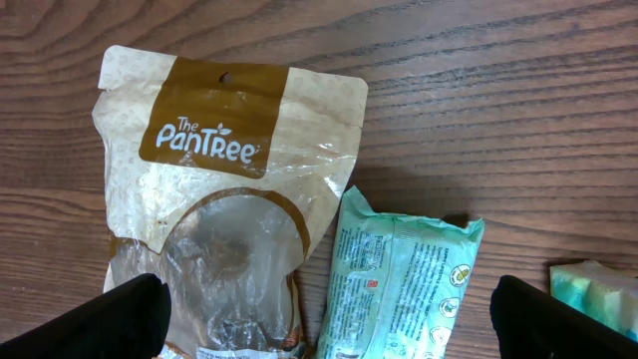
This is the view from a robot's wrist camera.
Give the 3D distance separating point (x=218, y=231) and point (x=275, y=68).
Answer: 9.5 cm
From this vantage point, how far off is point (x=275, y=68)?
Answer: 18.0 cm
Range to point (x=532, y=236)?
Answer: 18.4 cm
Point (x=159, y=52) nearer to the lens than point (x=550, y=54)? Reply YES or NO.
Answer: NO
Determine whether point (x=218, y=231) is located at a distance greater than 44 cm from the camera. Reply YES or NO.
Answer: NO
